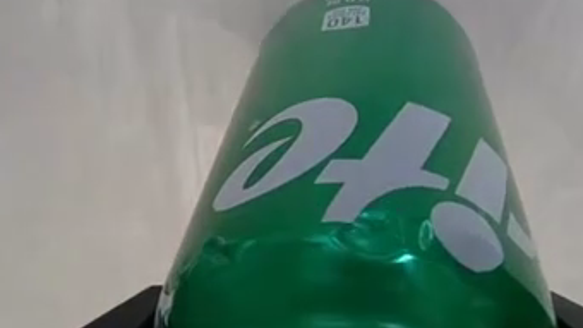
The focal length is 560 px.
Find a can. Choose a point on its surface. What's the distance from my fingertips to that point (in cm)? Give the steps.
Where the fingertips would meet: at (315, 317), depth: about 11.0 cm
Can: at (355, 323), depth: about 6.7 cm
Ahead = object depth - fingertip depth = 6.7 - 11.0 = -4.3 cm
Right of the fingertips: about 0.1 cm
Down from the fingertips: about -0.7 cm
Distance = sqrt(ahead^2 + right^2 + down^2) = sqrt((-4.3)^2 + 0.1^2 + (-0.7)^2) = 4.4 cm
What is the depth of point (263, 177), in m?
0.08
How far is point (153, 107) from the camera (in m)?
0.19
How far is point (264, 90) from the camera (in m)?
0.11
